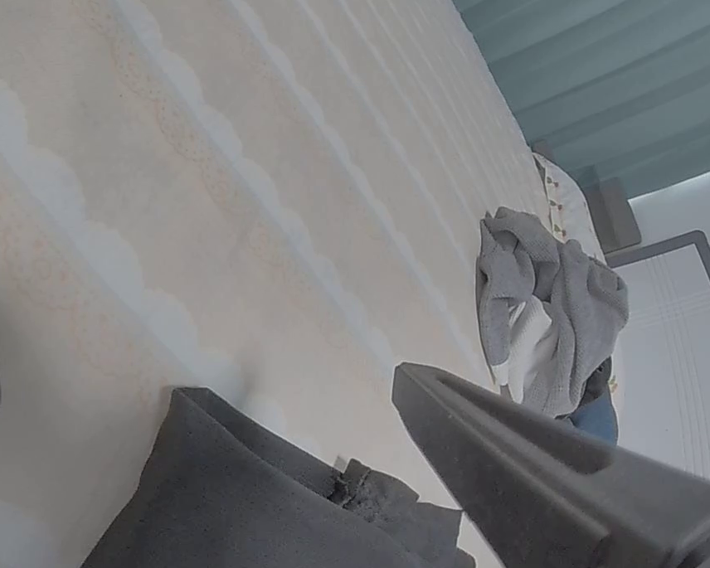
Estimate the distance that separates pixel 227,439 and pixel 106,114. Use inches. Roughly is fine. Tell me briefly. The distance is about 4 inches.
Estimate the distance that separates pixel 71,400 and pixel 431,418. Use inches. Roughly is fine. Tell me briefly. The distance is about 3 inches.
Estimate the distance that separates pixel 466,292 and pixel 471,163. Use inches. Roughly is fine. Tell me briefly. The distance is about 8 inches.
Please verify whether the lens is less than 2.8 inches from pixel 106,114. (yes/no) No
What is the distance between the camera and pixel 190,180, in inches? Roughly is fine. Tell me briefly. About 6 inches.
